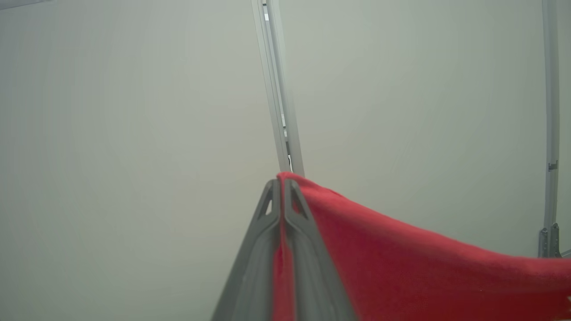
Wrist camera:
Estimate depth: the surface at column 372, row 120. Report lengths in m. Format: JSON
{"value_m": 0.724}

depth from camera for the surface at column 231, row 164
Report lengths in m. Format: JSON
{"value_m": 0.662}

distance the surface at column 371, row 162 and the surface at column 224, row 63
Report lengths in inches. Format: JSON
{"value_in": 22.0}

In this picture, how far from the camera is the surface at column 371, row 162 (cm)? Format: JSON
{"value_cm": 74.0}

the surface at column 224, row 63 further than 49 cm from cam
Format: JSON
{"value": true}

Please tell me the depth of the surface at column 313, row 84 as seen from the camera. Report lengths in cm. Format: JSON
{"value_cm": 68.3}

